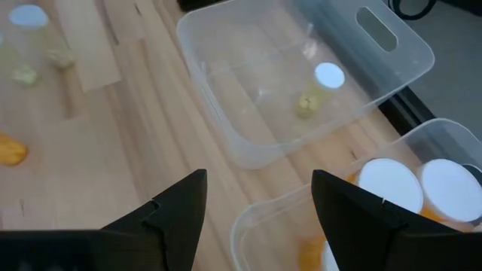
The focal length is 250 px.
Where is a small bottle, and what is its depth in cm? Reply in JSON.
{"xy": [28, 18], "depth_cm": 21.8}
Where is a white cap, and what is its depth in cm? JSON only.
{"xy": [453, 189], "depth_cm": 17.2}
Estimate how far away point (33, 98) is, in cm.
25.2
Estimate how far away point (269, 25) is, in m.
0.325
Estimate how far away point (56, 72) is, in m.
0.267
